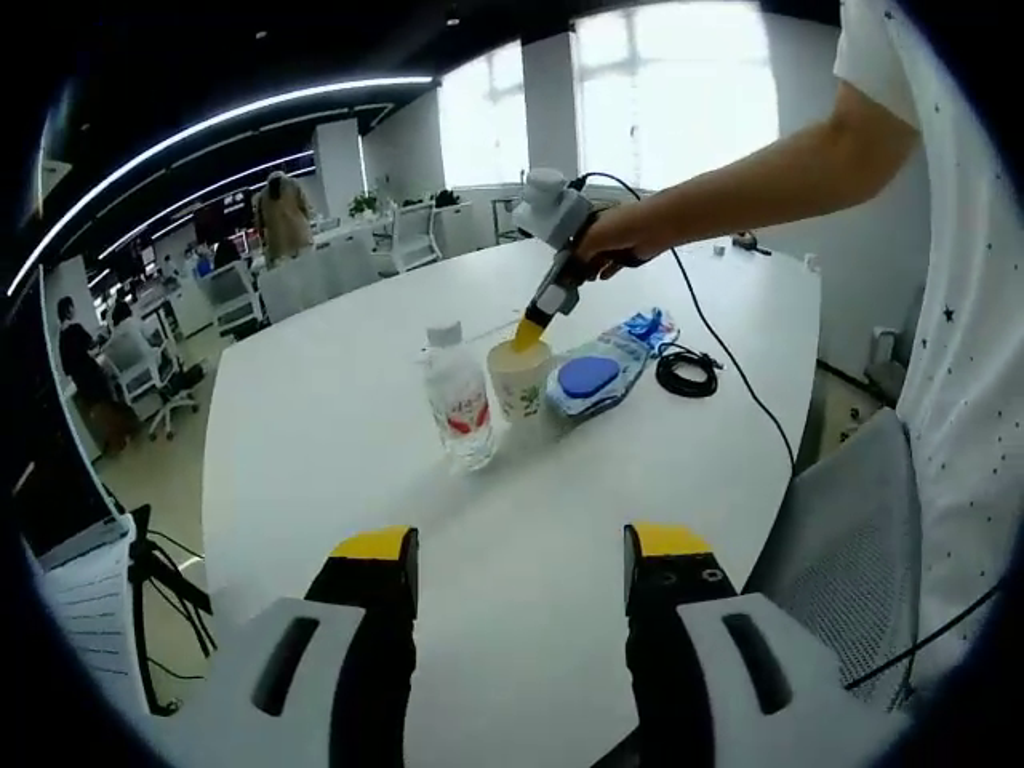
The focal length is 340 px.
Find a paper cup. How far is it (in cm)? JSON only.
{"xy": [517, 375], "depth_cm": 35.0}
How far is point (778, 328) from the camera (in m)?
0.63
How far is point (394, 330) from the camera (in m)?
0.70
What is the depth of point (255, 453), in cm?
39.8
